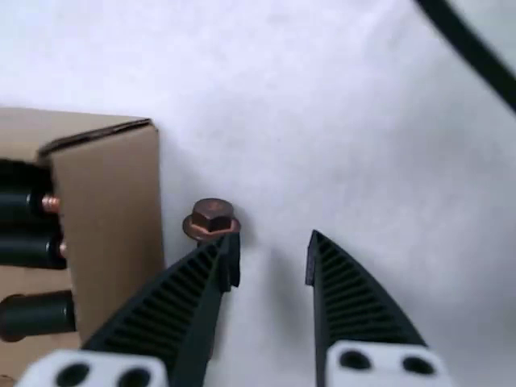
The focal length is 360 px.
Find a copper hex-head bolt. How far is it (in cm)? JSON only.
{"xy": [212, 219], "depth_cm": 13.0}
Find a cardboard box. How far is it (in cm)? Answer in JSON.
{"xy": [101, 157], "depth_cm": 10.6}
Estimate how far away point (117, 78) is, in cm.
13.6
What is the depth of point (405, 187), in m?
0.13
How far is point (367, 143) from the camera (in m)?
0.12
